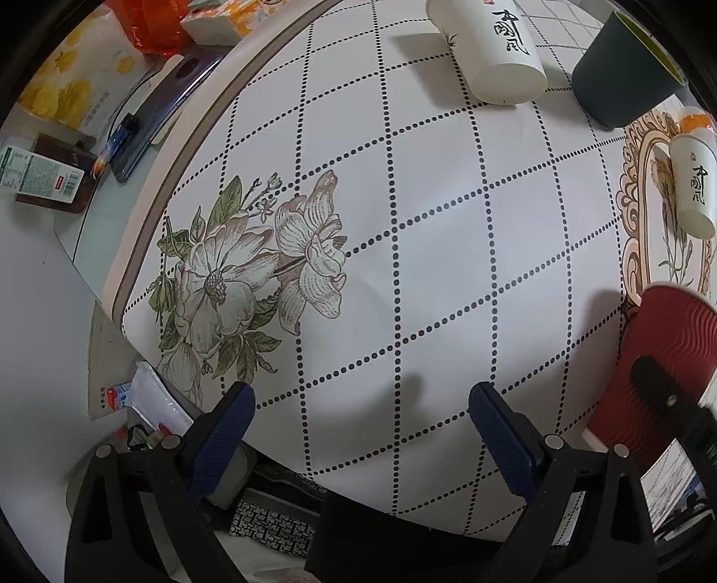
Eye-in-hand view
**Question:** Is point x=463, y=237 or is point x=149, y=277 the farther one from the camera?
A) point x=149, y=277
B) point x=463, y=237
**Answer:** A) point x=149, y=277

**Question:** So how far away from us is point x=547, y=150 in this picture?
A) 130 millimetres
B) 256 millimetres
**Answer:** A) 130 millimetres

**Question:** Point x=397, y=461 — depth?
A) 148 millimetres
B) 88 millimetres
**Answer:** A) 148 millimetres

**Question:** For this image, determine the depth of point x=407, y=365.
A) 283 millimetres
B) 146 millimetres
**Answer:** B) 146 millimetres

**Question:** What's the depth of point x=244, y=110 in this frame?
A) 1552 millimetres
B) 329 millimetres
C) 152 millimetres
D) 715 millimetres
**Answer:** C) 152 millimetres

